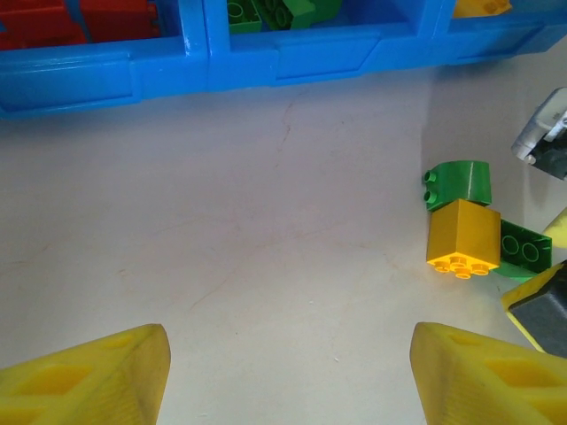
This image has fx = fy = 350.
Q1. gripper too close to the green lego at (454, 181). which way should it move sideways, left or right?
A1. left

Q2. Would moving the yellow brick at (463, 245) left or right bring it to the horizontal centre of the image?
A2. left

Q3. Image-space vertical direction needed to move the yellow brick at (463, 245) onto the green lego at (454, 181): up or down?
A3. up

